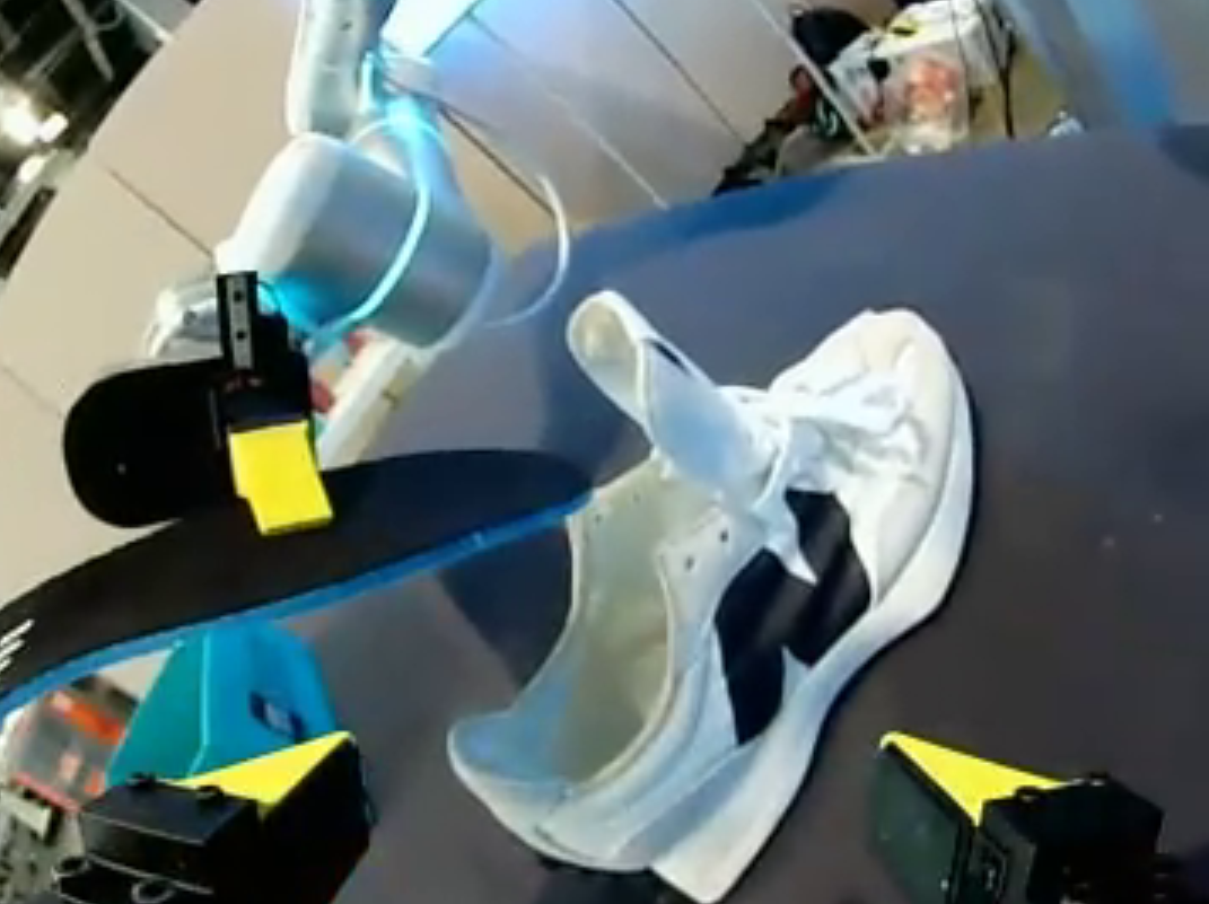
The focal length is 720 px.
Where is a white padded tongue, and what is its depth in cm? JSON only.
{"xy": [689, 424], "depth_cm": 22.9}
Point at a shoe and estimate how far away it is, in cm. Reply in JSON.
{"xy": [787, 526], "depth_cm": 26.1}
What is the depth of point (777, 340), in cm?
47.5
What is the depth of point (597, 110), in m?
2.279
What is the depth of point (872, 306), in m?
0.424
